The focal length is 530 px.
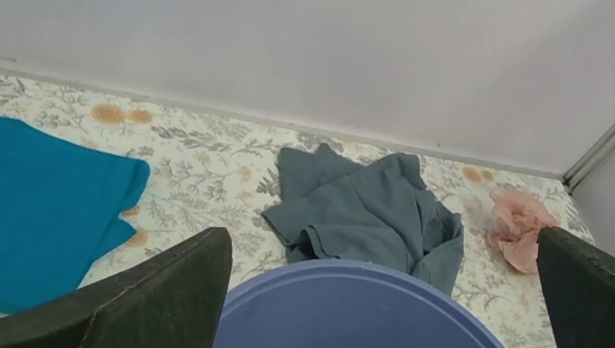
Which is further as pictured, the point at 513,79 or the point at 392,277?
the point at 513,79

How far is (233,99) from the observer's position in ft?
2.716

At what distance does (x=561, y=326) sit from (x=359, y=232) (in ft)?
1.806

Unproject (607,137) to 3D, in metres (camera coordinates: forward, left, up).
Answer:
(1.007, -0.623, 0.076)

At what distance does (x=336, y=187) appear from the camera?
0.759 metres

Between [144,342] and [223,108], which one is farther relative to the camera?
[223,108]

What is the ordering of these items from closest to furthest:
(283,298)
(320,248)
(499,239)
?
(283,298)
(320,248)
(499,239)

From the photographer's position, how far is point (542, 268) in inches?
5.40

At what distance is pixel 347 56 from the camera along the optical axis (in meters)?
0.792

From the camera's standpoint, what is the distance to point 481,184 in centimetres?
93.8

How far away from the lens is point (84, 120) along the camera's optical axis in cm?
72.4

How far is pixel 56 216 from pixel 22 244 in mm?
44

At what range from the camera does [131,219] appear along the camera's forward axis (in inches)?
25.41

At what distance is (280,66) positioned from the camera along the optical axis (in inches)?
31.28

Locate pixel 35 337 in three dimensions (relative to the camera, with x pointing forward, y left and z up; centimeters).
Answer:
(7.8, 3.6, -2.2)

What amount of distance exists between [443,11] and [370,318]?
1.762 feet

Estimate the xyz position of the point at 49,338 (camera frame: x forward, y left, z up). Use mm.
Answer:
(78, 34, -22)

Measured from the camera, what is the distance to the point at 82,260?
1.881ft

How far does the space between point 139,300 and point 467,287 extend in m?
0.718

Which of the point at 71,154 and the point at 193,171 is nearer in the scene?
the point at 71,154

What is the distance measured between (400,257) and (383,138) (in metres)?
0.291

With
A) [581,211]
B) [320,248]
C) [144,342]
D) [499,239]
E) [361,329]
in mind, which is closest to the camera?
[144,342]

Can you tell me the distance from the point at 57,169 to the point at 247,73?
0.284m
